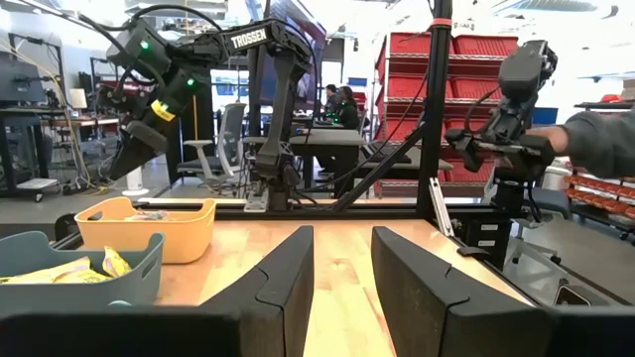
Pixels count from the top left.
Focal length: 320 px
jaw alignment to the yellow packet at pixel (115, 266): left: 26 cm / down: 18 cm
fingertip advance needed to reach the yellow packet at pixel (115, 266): 24 cm
